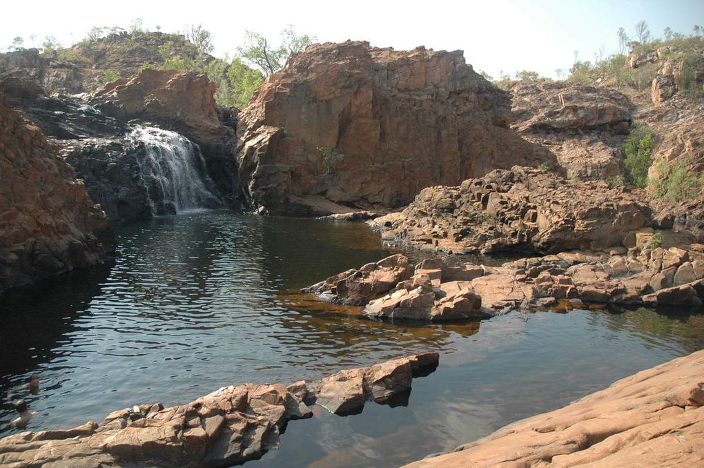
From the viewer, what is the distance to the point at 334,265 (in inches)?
1115

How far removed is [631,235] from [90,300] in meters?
27.4

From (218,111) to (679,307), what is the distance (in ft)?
169

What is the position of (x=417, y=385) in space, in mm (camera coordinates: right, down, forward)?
(1695, 3896, 13992)

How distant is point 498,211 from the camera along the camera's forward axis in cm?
3653

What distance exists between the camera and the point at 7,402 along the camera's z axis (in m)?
12.4

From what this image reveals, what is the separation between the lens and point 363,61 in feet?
187

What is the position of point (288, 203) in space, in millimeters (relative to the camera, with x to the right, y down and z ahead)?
(-6100, -2967, 52562)

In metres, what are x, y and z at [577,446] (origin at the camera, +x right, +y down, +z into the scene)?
(3.12, 2.95, 7.54)

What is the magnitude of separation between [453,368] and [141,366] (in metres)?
8.49

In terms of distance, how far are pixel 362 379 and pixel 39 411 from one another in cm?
731

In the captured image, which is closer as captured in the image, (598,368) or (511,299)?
(598,368)

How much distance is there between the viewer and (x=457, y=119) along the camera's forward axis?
58.4 m

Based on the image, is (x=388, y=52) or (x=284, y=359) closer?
(x=284, y=359)

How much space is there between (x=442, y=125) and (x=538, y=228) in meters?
26.8

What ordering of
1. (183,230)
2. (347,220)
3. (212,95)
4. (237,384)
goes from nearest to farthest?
(237,384)
(183,230)
(347,220)
(212,95)

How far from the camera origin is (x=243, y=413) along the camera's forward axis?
11180 mm

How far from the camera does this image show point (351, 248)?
34062mm

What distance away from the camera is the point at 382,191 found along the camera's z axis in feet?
185

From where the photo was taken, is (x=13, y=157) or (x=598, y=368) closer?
(x=598, y=368)

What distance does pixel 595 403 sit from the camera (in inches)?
404

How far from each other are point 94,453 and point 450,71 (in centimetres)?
5646

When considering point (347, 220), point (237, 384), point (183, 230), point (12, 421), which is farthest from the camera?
point (347, 220)
